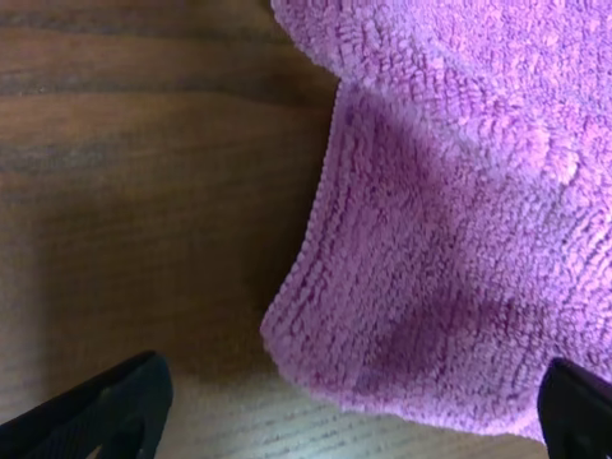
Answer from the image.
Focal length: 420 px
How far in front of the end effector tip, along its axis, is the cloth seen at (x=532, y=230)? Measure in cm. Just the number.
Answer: 3.7
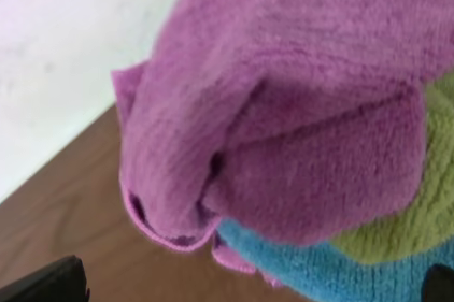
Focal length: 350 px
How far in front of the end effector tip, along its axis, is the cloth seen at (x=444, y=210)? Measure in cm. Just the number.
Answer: 3.2
